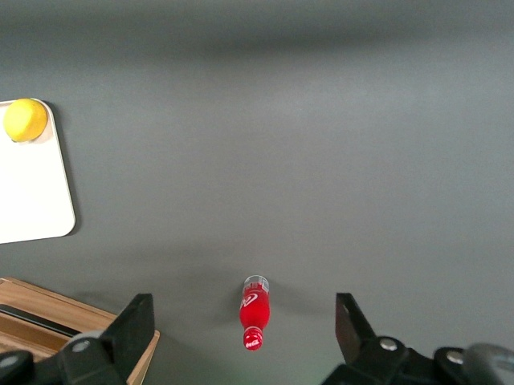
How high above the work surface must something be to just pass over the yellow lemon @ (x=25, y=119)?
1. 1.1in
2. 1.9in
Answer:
2. 1.9in
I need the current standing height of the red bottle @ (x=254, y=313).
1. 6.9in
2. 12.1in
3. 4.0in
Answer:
1. 6.9in
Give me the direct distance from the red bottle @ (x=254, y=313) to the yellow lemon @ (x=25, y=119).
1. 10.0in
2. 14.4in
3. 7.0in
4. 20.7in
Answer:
4. 20.7in
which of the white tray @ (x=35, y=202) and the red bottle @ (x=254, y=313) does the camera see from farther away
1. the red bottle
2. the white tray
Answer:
2. the white tray
